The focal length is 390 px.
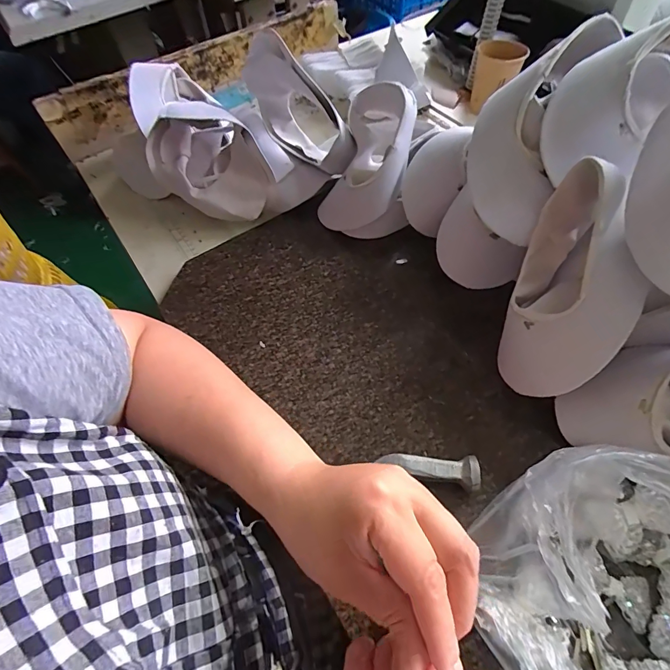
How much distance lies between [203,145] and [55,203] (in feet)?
4.49

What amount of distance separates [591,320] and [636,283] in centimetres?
4.0

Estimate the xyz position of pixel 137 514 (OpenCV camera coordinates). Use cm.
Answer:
(-10.6, 9.6, 21.1)

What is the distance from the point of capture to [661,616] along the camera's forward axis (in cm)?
26.9

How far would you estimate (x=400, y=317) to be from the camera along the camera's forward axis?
0.43 metres

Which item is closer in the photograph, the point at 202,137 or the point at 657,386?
the point at 657,386

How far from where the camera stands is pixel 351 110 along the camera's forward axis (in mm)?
466

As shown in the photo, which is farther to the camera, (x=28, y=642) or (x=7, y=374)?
(x=7, y=374)

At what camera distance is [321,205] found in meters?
0.51

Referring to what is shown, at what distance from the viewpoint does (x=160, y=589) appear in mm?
213

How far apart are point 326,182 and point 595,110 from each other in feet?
0.96

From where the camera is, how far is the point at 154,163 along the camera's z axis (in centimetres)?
50.5

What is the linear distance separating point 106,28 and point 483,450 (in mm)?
1419

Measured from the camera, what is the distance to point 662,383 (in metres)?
0.31

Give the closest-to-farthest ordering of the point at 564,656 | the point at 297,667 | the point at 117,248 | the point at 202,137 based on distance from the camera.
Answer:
1. the point at 564,656
2. the point at 297,667
3. the point at 202,137
4. the point at 117,248

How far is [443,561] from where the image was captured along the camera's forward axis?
0.19 meters

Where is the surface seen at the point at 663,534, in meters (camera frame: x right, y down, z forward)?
(0.246, 0.150, 0.296)

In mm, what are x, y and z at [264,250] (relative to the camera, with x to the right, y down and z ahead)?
(-88, -106, 491)

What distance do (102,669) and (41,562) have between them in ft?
0.17

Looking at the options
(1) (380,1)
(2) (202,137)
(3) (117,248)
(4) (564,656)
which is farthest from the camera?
(3) (117,248)

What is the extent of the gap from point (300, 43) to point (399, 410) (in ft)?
2.22

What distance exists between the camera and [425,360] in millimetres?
402

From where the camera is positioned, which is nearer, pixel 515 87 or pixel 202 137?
pixel 515 87
